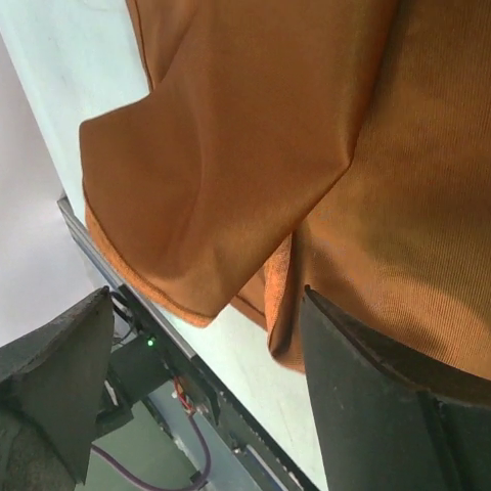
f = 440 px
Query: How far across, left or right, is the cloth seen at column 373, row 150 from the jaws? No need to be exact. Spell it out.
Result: Right five centimetres.
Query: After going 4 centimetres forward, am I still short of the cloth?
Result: No.
